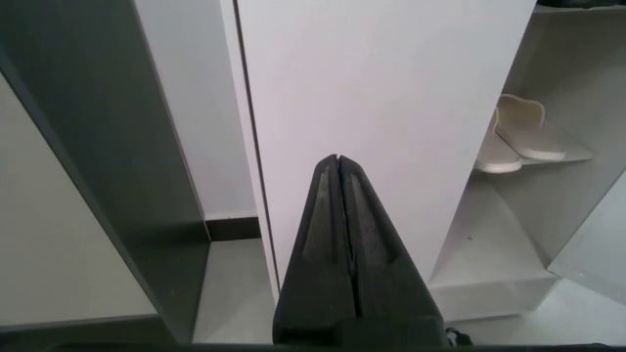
please estimate depth for the white slippers near (529, 132)
I need it in cm.
45.8
In terms of depth, which comes first from the camera: the point at (561, 252) or the closed door near (380, 108)?
closed door near (380, 108)
The white slippers near (529, 132) from the closed door near (380, 108), distance (cm)?
30.4
Depth to the point at (283, 142), please. I need it in cm.
30.4
Can you tell if the point at (217, 72) is closer to the camera than the point at (33, 235)?
Nope.
Which of these two is further from the camera: the point at (588, 321), the point at (201, 15)?
point at (588, 321)
